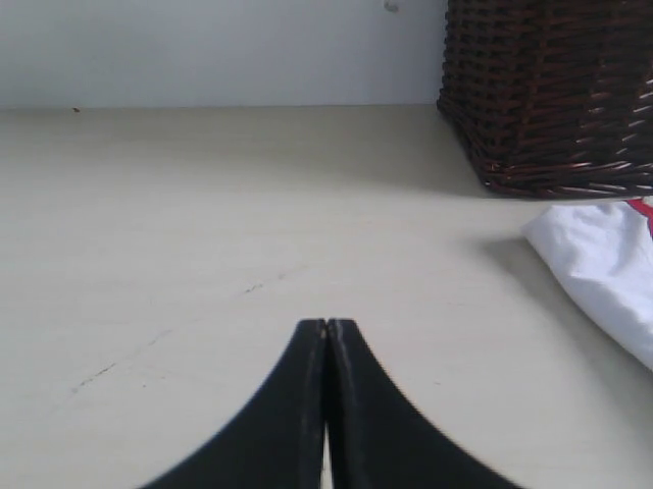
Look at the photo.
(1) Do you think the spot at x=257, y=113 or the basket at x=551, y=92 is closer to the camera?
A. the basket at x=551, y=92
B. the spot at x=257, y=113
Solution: A. the basket at x=551, y=92
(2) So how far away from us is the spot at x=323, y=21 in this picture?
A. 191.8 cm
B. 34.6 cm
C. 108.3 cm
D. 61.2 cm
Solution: D. 61.2 cm
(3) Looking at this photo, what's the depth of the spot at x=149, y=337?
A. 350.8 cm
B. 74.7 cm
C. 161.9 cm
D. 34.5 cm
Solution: D. 34.5 cm
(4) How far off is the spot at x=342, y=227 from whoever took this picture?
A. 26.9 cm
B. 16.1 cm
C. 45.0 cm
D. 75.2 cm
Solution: C. 45.0 cm
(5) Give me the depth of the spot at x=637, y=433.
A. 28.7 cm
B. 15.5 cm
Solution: A. 28.7 cm
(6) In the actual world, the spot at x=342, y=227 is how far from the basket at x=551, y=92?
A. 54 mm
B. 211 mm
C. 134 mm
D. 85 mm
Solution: B. 211 mm
